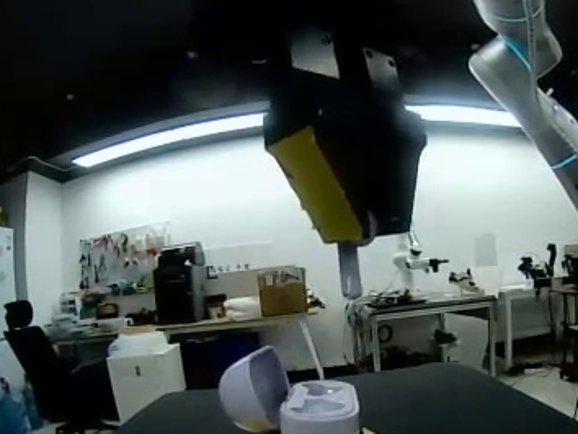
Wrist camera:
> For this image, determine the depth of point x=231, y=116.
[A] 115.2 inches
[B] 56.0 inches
[A] 115.2 inches
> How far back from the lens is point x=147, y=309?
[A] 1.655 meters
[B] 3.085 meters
[B] 3.085 meters
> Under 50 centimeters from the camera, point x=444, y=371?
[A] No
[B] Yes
[A] No
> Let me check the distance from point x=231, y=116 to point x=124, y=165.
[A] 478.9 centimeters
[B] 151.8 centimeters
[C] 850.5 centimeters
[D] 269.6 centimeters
[B] 151.8 centimeters
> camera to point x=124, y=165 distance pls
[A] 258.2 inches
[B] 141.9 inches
[B] 141.9 inches
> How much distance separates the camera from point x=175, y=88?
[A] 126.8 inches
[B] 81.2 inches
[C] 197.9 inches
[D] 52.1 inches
[A] 126.8 inches
